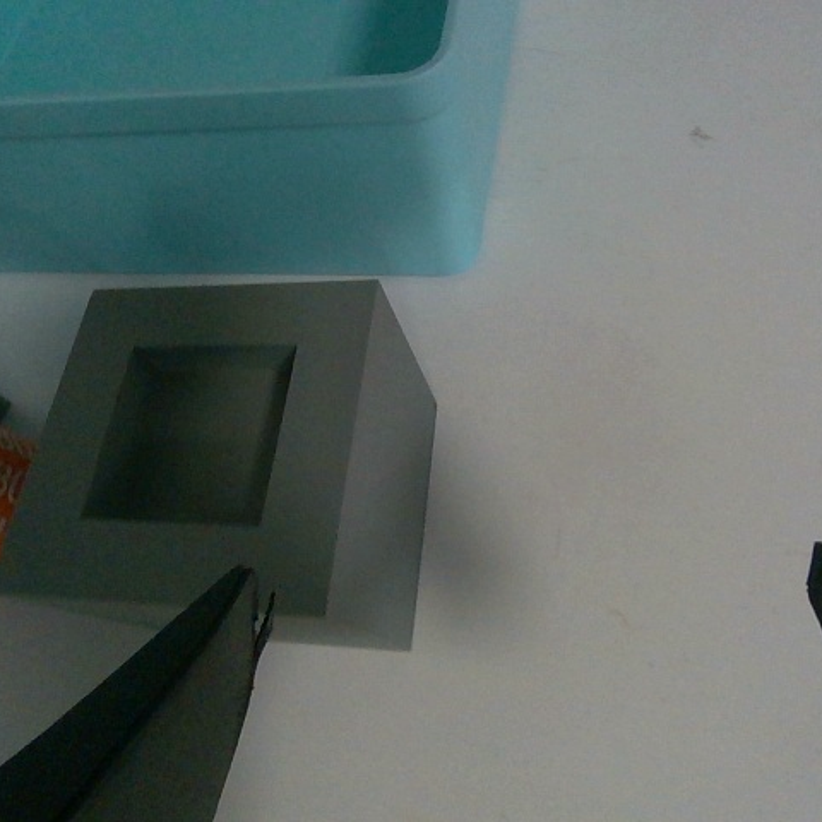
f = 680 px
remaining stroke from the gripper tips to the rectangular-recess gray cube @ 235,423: 0.088 metres
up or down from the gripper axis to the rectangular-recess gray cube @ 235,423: down
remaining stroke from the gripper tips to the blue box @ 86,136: 0.163 metres
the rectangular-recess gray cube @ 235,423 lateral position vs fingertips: left: 0.068 metres
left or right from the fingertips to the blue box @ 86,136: left
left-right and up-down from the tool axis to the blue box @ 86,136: left: 0.128 metres and up: 0.039 metres
